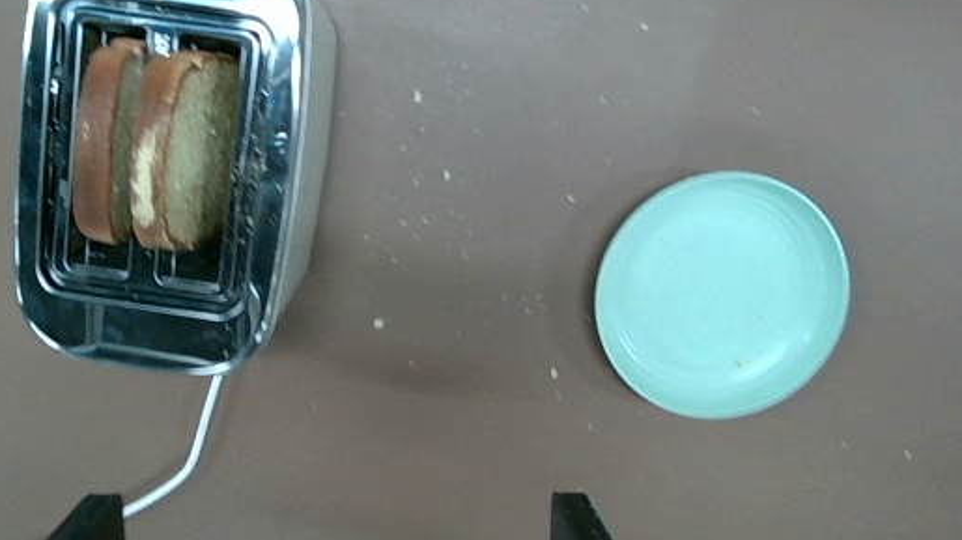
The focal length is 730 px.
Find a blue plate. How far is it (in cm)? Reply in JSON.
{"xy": [721, 290], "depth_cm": 58.1}
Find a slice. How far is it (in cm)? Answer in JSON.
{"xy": [185, 124], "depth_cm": 36.9}
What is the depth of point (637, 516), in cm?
62.4
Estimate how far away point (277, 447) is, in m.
0.62
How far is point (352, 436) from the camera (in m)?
0.62
